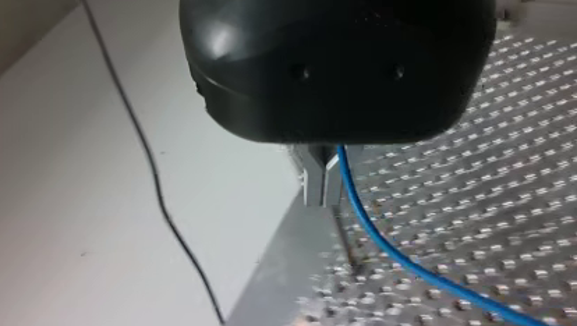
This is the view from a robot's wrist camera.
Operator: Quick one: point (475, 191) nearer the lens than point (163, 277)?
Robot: yes
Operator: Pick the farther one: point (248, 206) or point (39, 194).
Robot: Point (39, 194) is the more distant one.
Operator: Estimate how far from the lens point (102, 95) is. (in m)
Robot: 1.75 m.
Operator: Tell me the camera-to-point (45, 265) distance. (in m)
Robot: Maybe 1.27 m.
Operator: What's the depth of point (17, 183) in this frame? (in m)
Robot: About 1.54 m from the camera.
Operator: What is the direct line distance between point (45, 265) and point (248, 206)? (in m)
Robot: Around 0.64 m, point to point.
